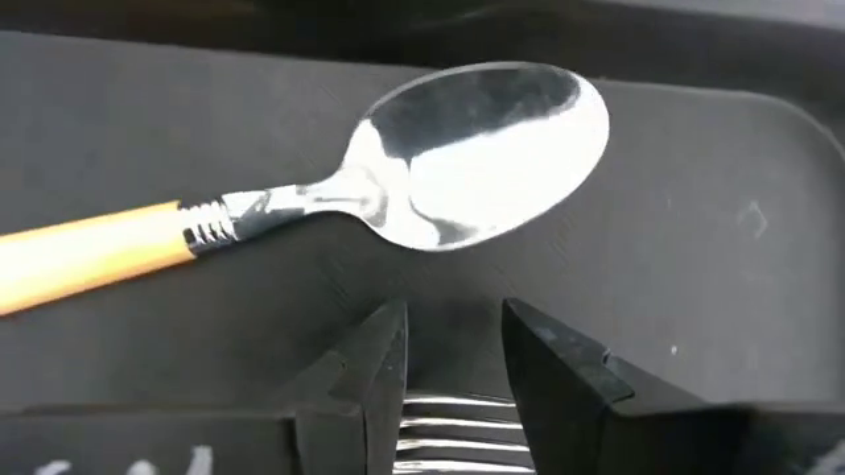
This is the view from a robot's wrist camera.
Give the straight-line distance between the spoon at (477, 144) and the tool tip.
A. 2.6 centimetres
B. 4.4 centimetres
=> B
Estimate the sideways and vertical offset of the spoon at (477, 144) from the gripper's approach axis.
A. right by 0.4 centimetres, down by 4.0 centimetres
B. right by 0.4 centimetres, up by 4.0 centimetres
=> B
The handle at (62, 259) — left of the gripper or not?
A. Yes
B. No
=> A
